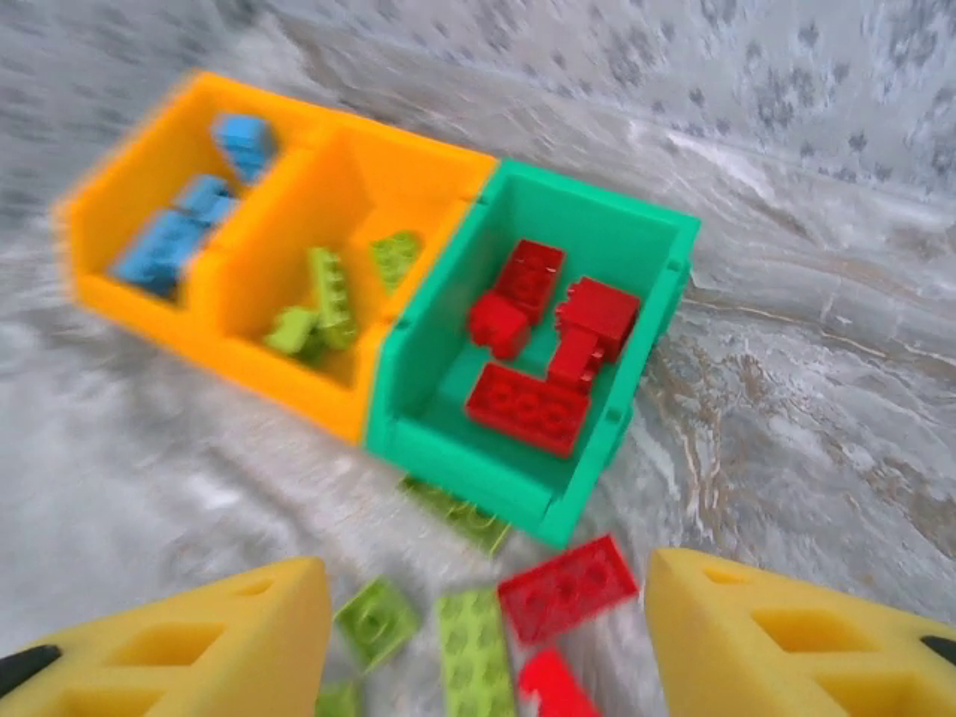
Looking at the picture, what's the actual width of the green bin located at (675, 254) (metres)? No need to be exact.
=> 0.12 m
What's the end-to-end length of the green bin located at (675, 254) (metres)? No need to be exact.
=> 0.18 m
